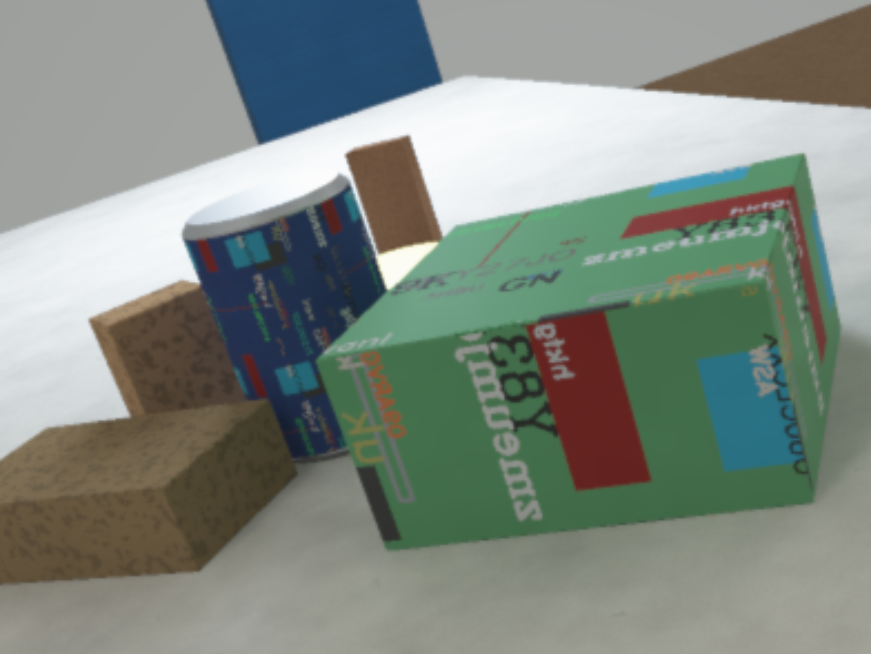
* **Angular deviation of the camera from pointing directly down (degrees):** 73°
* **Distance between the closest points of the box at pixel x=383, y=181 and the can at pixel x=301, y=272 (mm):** 233 millimetres
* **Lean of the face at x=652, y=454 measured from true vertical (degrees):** 0°
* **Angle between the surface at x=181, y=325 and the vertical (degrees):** 0°
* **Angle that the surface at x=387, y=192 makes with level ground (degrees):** 90°
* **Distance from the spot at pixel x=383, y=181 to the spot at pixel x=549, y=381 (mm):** 442 millimetres
